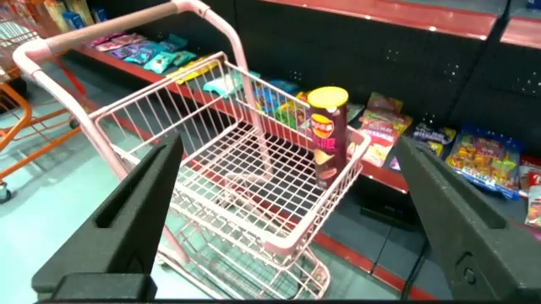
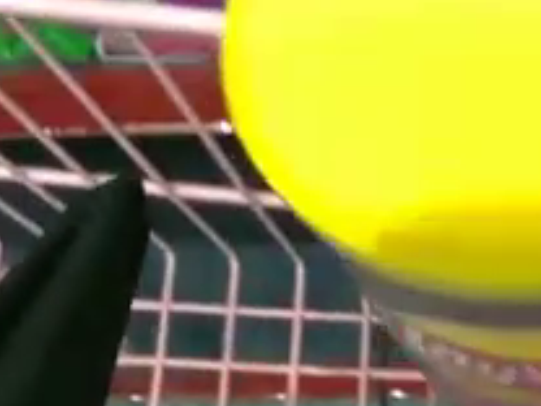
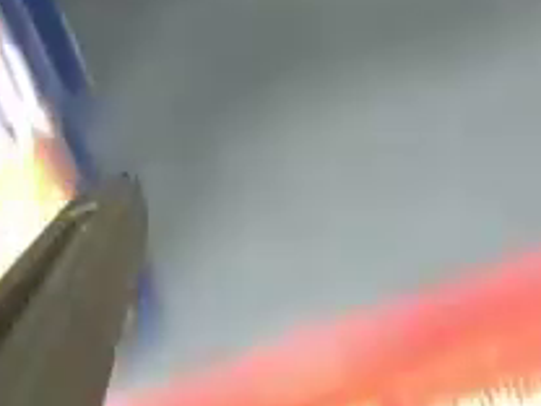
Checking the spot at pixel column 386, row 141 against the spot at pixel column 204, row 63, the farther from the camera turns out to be the spot at pixel column 204, row 63.
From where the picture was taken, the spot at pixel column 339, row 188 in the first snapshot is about 20.6 inches away.
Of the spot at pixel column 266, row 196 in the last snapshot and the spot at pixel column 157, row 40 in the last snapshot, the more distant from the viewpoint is the spot at pixel column 157, row 40 in the last snapshot.
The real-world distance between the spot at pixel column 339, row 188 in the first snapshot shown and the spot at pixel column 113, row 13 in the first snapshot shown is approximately 68.0 inches.
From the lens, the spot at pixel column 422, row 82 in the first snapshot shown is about 33.7 inches away.
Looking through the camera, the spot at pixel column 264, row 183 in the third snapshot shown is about 14.4 inches away.
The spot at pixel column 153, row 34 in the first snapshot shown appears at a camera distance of 57.4 inches.
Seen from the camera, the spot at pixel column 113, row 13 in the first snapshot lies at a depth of 61.3 inches.
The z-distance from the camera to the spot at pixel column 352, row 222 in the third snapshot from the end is 43.0 inches.
